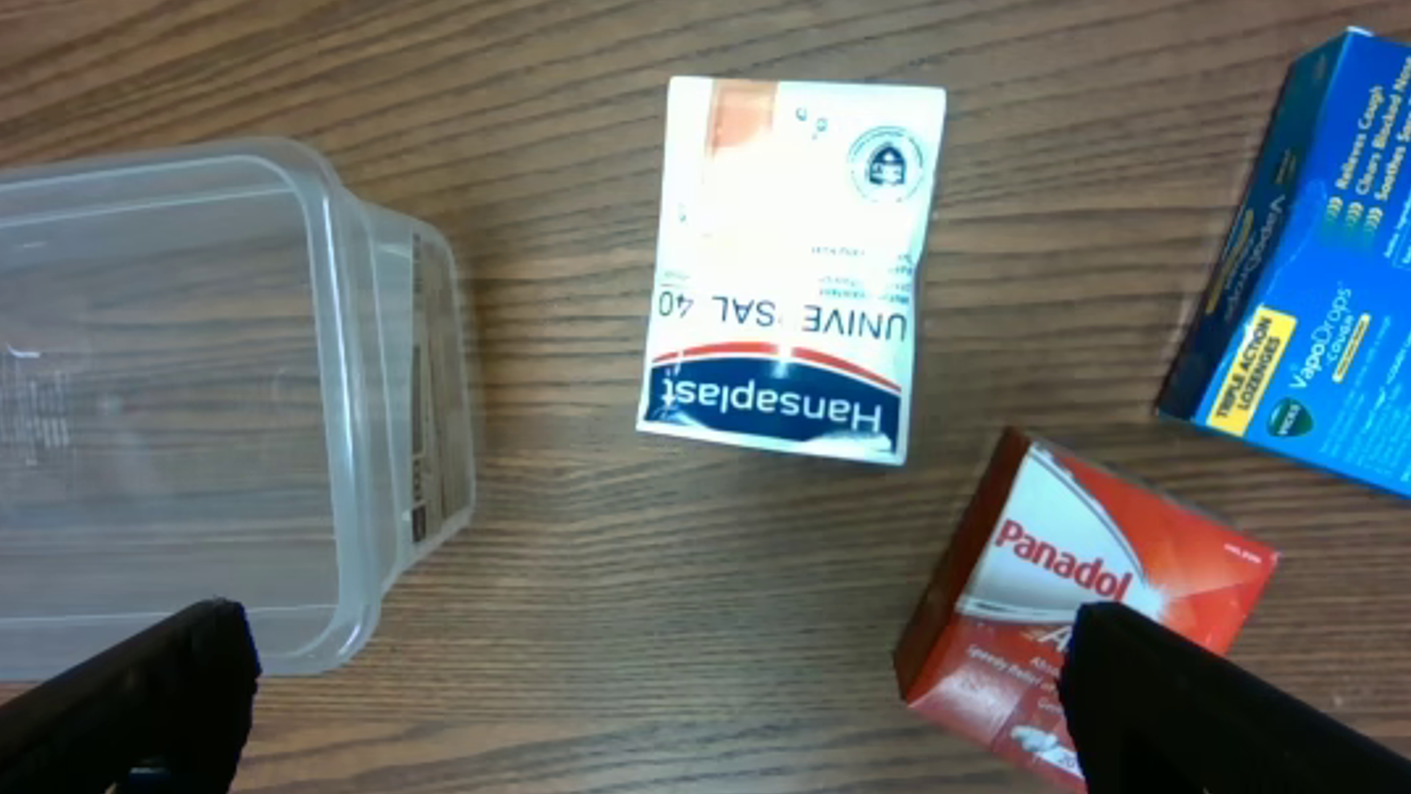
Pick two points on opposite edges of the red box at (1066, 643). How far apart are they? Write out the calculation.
Actual size ≈ 8.6 cm
Edges: (1009, 759), (1144, 489)
Apparent size = √((1144 - 1009)² + (759 - 489)²) = 302 px
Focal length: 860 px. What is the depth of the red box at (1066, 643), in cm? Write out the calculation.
Depth = focal length · actual size / apparent size = 860 · 8.6 / 302 = 24.5 cm
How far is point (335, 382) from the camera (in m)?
0.205
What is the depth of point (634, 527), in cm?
29.4
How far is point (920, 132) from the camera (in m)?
0.235
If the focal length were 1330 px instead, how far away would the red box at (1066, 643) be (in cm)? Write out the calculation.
Depth = focal length · actual size / apparent size = 1330 · 8.6 / 302 = 37.9 cm
